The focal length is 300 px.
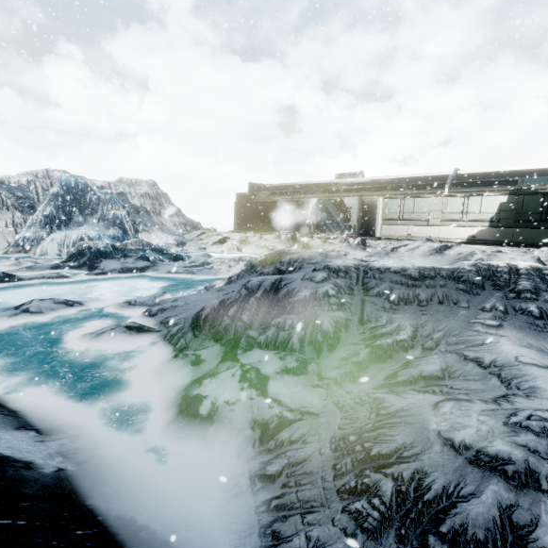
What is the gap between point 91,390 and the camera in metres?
4.39

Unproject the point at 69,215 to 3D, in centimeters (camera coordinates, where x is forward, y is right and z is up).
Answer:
(2124, -1405, 402)

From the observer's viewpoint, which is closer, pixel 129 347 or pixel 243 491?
pixel 243 491

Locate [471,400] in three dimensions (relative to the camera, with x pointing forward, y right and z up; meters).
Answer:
(2.43, 1.63, -1.04)

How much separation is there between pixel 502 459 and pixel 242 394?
244 centimetres

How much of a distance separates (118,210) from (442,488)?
25.4 m

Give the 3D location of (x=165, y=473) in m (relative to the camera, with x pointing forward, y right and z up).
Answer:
(2.89, -1.02, -1.90)

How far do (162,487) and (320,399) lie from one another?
1.72 meters

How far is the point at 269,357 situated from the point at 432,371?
1.98 meters

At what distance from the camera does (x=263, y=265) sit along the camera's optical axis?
7.89 meters

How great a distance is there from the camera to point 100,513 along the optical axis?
7.59 ft

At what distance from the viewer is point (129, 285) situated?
11185 millimetres

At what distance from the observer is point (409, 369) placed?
3.29 metres

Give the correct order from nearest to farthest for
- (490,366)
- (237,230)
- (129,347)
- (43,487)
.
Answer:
1. (43,487)
2. (490,366)
3. (129,347)
4. (237,230)

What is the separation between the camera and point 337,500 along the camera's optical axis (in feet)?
6.95

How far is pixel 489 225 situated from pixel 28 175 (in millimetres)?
32570

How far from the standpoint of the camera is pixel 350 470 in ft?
7.43

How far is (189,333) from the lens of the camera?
534 cm

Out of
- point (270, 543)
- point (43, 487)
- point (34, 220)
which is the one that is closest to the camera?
point (270, 543)

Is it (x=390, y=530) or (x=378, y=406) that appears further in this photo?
(x=378, y=406)

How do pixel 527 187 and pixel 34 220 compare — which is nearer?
pixel 527 187

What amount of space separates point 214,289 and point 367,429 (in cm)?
662

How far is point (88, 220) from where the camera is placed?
21.7m
